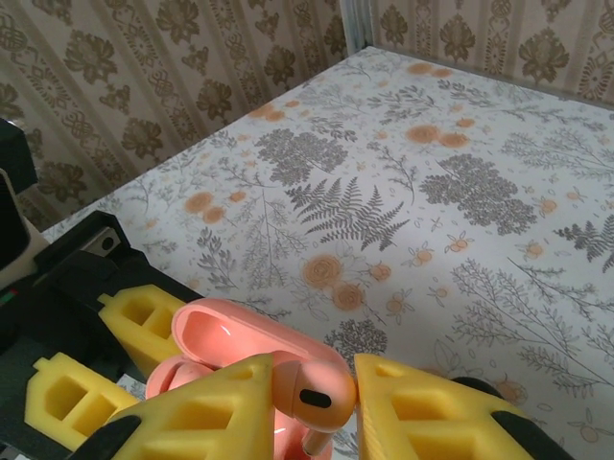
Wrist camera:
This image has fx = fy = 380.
What's nearer the camera in this picture, the open case at [226, 335] or the spot at pixel [312, 371]?
the spot at pixel [312, 371]

Not the pixel distance, the real one: how far is the open case at [226, 335] from the spot at pixel [519, 218]?
0.335 m

Which of these two is further from the camera: the spot at pixel [444, 316], the spot at pixel [519, 218]?
the spot at pixel [519, 218]

the camera and the spot at pixel [31, 35] more than 0.9 m apart? (yes/no)
no

Checking: how far is the spot at pixel [312, 371] from the spot at pixel [573, 34]?
0.562 m

What's the distance to the spot at pixel [52, 302] from the camera position?
0.136 m

